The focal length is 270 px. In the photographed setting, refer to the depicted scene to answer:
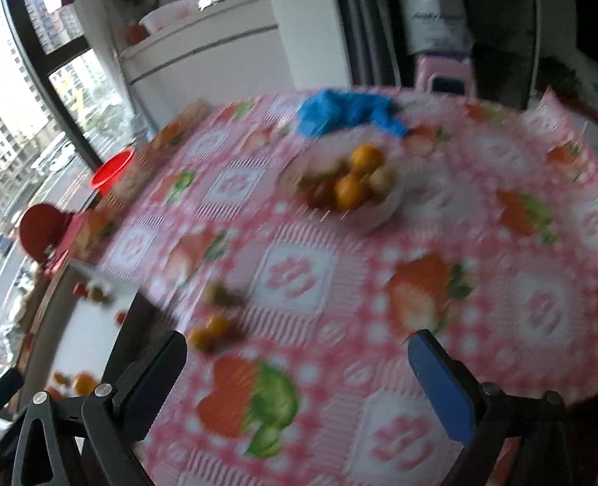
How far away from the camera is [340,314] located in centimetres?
21.5

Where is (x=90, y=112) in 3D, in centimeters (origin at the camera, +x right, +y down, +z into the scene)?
(-147.2, -95.7, 127.4)

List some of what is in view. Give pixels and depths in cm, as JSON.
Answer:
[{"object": "bowl", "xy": [346, 187], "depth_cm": 25.0}]

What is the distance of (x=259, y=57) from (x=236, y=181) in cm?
116.4

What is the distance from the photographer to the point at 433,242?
0.23 metres

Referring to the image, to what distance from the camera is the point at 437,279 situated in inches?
8.30

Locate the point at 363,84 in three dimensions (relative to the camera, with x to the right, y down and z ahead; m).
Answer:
(0.294, -0.733, 1.038)

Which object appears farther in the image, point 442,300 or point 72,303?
point 72,303

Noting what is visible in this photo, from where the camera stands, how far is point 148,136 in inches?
61.43

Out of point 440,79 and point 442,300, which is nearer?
point 442,300

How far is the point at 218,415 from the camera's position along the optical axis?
0.18 m

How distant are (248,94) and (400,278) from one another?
1459 millimetres

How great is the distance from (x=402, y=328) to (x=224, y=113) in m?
0.56

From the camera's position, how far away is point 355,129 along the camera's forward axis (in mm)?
377

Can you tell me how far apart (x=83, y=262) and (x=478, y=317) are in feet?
1.76

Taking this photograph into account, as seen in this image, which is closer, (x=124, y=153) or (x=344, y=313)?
(x=344, y=313)

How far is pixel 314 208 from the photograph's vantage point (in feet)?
0.79

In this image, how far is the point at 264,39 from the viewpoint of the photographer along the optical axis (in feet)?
3.38
